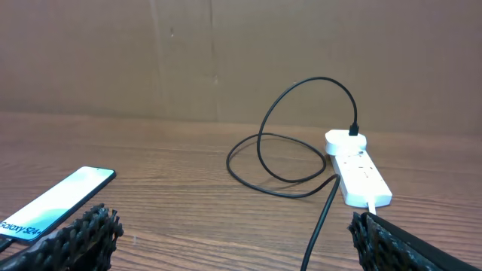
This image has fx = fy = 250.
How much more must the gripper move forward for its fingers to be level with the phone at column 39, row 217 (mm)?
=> 185mm more.
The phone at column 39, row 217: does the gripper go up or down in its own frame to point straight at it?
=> The gripper should go down.
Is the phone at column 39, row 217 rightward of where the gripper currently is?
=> nope
